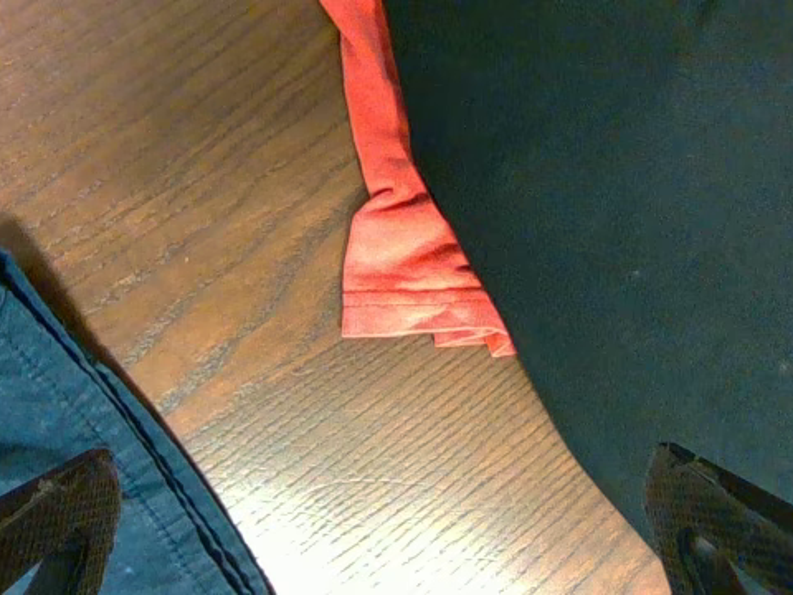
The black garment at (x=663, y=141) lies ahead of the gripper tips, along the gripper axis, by 17.5 centimetres.
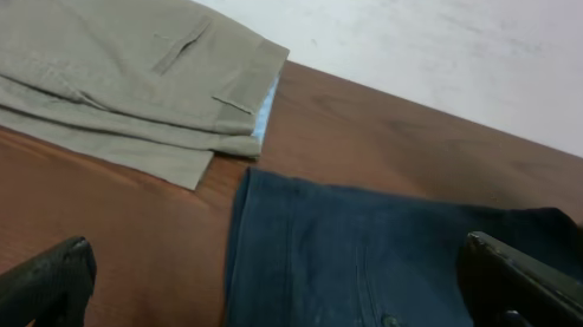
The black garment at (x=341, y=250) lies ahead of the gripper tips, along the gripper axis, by 16.6 centimetres.
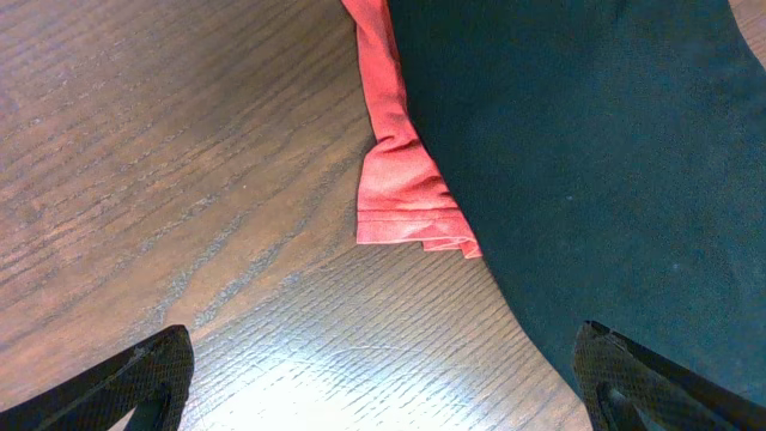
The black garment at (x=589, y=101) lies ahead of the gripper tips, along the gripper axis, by 17.7 centimetres.
